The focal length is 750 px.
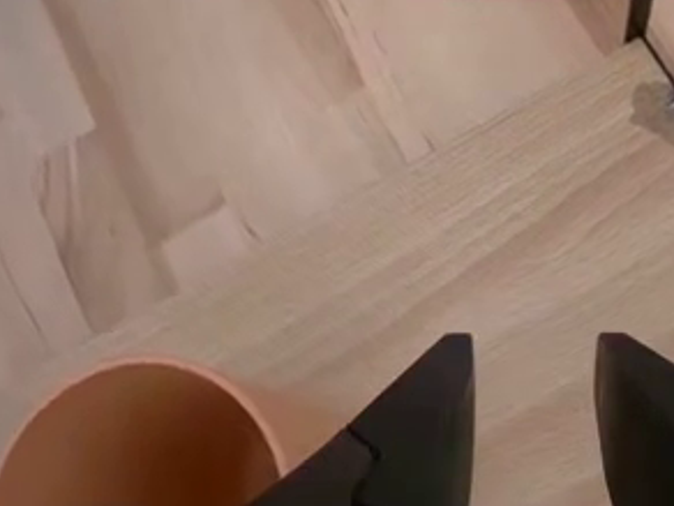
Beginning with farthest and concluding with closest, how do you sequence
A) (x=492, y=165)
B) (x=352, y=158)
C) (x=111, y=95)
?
(x=111, y=95) → (x=352, y=158) → (x=492, y=165)

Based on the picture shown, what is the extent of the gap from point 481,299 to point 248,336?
10.2 centimetres

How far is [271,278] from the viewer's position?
1.106 ft

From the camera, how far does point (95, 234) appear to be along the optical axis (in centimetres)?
42.4

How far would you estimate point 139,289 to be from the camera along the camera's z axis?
0.410 m

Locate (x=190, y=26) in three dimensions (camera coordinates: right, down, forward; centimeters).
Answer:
(-7.9, -12.6, 43.2)

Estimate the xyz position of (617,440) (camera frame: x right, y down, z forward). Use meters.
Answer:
(0.036, 0.024, 0.091)

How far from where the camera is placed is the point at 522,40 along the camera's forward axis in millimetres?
372

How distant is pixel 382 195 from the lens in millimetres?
330

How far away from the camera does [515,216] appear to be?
12.22 inches

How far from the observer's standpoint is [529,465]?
11.41 inches

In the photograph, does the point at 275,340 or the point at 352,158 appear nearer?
the point at 275,340

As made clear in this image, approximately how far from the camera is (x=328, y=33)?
1.331ft

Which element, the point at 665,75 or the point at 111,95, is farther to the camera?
the point at 111,95

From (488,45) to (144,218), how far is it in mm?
202

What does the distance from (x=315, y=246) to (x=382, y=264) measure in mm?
31

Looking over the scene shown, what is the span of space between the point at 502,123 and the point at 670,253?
0.300 feet

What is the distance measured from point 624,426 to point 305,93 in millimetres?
336

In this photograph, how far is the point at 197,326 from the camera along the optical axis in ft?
1.126

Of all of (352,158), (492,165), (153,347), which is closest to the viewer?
(492,165)

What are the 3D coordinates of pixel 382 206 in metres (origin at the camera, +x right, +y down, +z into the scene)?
(0.021, -0.020, 0.329)

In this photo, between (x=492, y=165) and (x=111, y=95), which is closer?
(x=492, y=165)

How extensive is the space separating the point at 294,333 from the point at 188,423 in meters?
0.072
